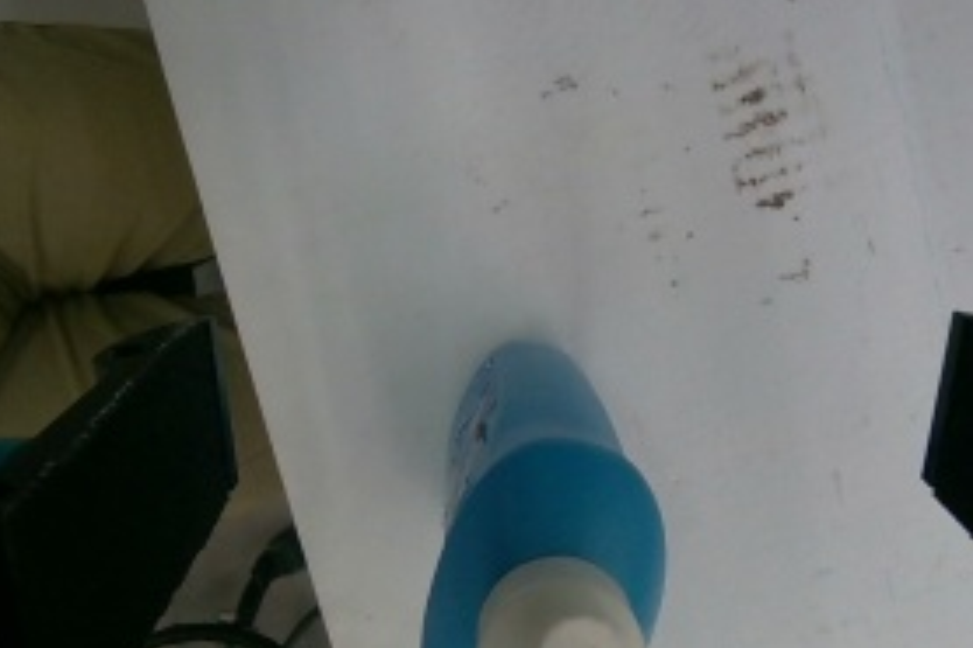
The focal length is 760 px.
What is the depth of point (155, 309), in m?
0.52
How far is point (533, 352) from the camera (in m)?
0.31
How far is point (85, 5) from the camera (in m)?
0.97
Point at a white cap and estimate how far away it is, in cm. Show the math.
Position in the image: (561, 646)
Edge pixels: (481, 637), (642, 637)
Size in pixels = 642 − 481 = 161 px
Actual size ≈ 3.0 cm
Distance = focal length × actual size / size in pixels = 760 × 3.0 / 161 = 14.2 cm
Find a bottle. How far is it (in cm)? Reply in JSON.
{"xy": [544, 590], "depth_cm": 14.1}
